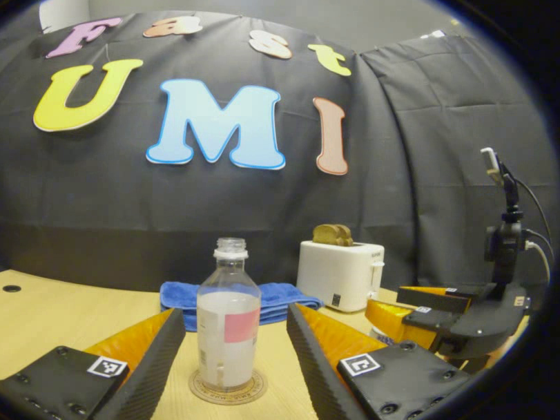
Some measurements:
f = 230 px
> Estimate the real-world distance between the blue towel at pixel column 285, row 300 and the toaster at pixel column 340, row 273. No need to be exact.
5 inches.
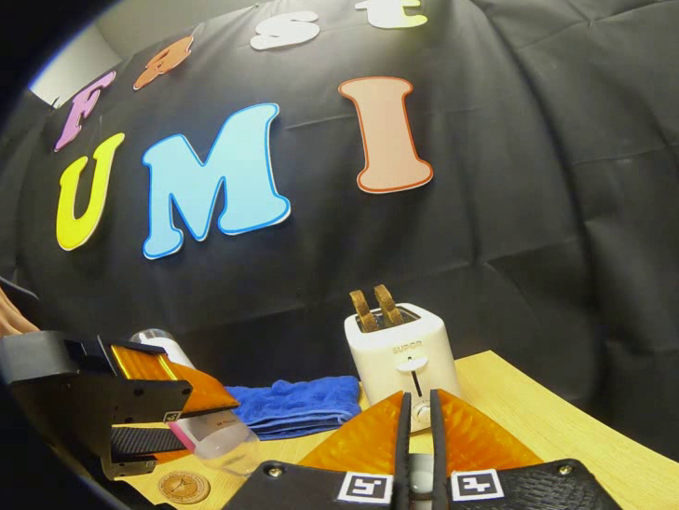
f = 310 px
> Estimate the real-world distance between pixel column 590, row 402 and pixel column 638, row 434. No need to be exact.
6 inches.
